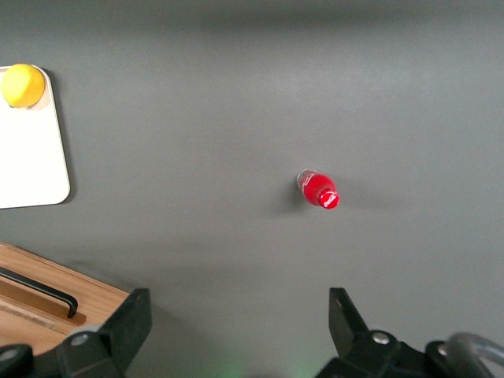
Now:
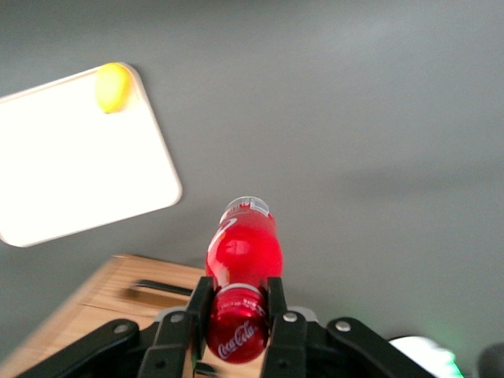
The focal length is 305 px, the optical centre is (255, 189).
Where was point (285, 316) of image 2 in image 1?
on the gripper
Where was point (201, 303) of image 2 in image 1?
on the gripper
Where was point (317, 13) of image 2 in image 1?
[215, 61]
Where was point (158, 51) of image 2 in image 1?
[73, 65]
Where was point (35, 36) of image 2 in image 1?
out of view
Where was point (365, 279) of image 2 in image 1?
[235, 312]
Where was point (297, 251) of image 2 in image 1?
[172, 271]
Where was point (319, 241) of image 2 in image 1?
[194, 265]
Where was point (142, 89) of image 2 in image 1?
[53, 94]
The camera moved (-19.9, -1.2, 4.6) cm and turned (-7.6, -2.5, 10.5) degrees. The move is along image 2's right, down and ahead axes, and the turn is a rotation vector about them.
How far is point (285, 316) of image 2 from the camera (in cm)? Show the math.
In image 1: it moves with the camera, so can't triangulate
Depth by eye ≈ 10.8 cm
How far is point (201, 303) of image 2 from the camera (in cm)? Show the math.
In image 1: it moves with the camera, so can't triangulate
Depth by eye ≈ 12.3 cm
